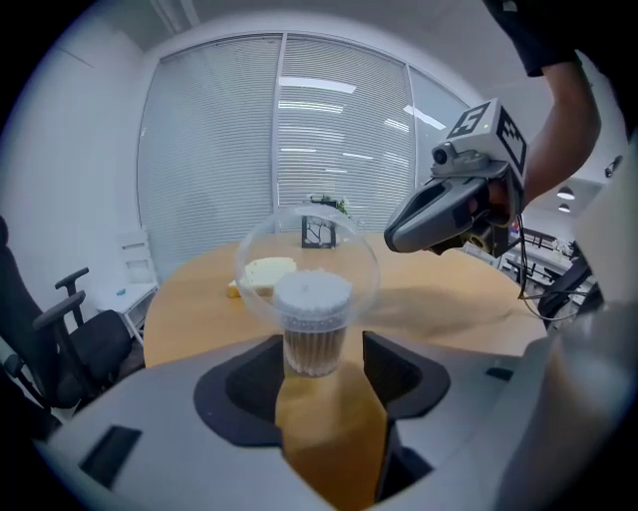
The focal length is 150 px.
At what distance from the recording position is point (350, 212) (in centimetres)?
103.4

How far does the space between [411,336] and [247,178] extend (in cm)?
106.0

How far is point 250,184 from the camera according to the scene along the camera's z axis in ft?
2.754

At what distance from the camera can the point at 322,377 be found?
0.102 metres

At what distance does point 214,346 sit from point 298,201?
0.935 m

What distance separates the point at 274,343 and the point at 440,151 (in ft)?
0.771

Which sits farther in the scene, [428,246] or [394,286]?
[394,286]

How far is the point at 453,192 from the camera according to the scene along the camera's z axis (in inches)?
4.13

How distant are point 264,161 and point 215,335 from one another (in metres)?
0.998

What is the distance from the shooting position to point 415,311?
17.9cm

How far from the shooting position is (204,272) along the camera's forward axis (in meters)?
0.286

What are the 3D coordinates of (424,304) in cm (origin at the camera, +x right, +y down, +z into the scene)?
(15.1, 7.1, 19.2)

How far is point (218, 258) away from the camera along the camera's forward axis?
0.380 metres

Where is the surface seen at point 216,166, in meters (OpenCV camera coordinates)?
(-0.663, -0.574, 0.751)

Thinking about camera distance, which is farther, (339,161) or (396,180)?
(396,180)

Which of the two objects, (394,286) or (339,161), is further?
(339,161)

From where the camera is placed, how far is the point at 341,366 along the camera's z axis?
0.112 metres
